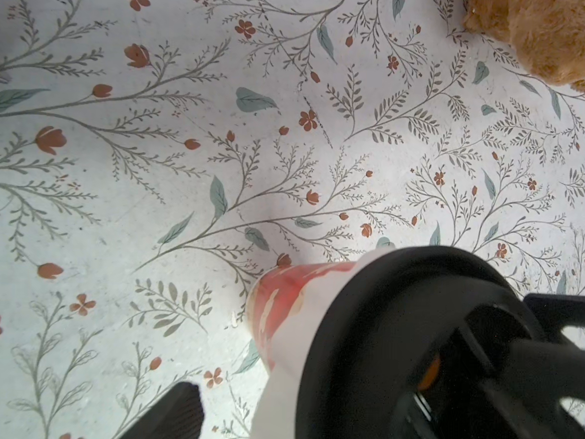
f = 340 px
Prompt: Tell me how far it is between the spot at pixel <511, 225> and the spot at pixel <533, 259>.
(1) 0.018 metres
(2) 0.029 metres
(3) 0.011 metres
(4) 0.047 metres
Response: 4

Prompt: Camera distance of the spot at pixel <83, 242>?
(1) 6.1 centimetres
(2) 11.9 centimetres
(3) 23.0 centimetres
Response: 3

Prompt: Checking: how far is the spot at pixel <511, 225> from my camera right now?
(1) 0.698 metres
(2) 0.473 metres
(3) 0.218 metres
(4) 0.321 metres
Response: 4

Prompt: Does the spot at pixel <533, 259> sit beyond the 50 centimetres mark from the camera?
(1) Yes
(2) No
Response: 2

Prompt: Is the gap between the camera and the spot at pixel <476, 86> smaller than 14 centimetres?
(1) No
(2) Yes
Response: 1

